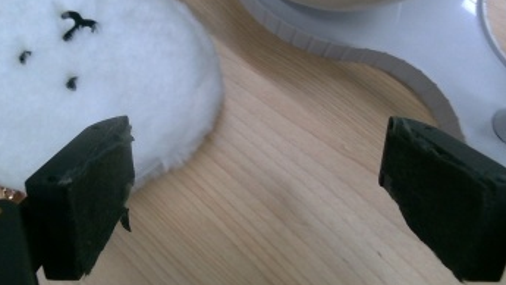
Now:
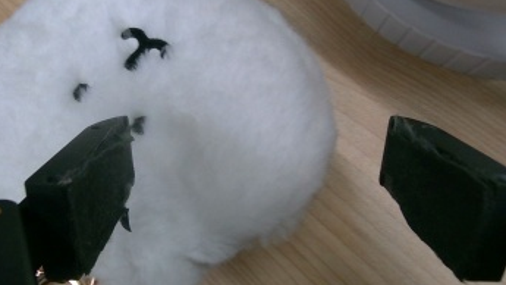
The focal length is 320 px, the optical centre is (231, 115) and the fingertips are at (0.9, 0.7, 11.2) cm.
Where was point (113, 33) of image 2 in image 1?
[54, 13]
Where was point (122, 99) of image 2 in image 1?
[59, 61]
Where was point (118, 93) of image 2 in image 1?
[56, 57]
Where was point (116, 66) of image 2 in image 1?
[55, 38]
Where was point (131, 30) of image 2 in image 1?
[69, 12]
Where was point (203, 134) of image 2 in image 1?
[121, 85]
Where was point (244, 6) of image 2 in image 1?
out of view
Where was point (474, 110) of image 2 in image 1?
[328, 82]
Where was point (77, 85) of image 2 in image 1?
[22, 52]
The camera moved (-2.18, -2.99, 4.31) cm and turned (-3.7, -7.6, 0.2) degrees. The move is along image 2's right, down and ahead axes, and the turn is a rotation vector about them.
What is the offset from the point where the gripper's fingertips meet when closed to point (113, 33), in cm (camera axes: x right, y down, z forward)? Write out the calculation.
Same point in image 1: (54, 13)
Lens distortion: small
With the camera's turn undone = (54, 13) rotated by (3.7, 7.6, -0.2) degrees = (102, -3)
Disparity in y = -3 - 33 = -36 px
Pixels from centre = -3 - 115 = -118 px
Depth = (focal length * move down - pixels from centre * move ahead) / disparity = (320 * (-2.99) - (-118) * 4.31) / (-36) = (-956.8 - (-508.58)) / (-36) = -448.22 / (-36) = 12.5 cm
Right of the camera = (x - centre x) * depth / focal length = (113 - 231) * 12.5 / 320 = -4.6 cm
Down from the camera = (y - centre y) * depth / focal length = (33 - 115) * 12.5 / 320 = -3.2 cm
From the fingertips = (right, down, depth) - fingertips = (-4.6, -3.2, 12.5) - (0.9, 0.7, 11.2) = (-5.5, -3.9, 1.3) cm
Between the fingers? no
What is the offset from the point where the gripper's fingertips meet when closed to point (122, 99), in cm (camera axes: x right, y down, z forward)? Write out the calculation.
Same point in image 1: (59, 61)
Lens distortion: small
With the camera's turn undone = (59, 61) rotated by (3.7, 7.6, -0.2) degrees = (108, 44)
Disparity in y = 44 - 99 = -55 px
Pixels from centre = 44 - 115 = -71 px
Depth = (focal length * move down - pixels from centre * move ahead) / disparity = (320 * (-2.99) - (-71) * 4.31) / (-55) = (-956.8 - (-306.01)) / (-55) = -650.79 / (-55) = 11.8 cm
Right of the camera = (x - centre x) * depth / focal length = (122 - 231) * 11.8 / 320 = -4.0 cm
Down from the camera = (y - centre y) * depth / focal length = (99 - 115) * 11.8 / 320 = -0.6 cm
From the fingertips = (right, down, depth) - fingertips = (-4.0, -0.6, 11.8) - (0.9, 0.7, 11.2) = (-4.9, -1.3, 0.6) cm
Between the fingers? maybe
